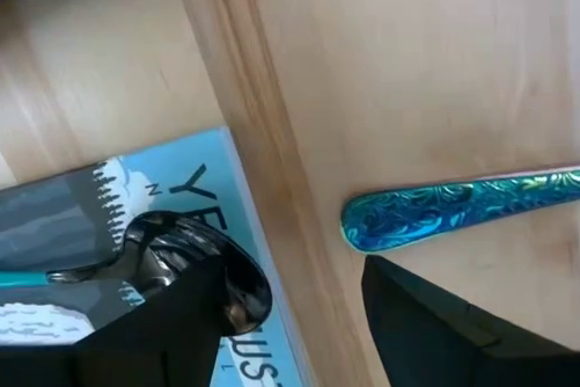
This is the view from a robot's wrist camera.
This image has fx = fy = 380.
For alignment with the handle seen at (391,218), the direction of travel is right.
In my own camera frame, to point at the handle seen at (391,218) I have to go up.
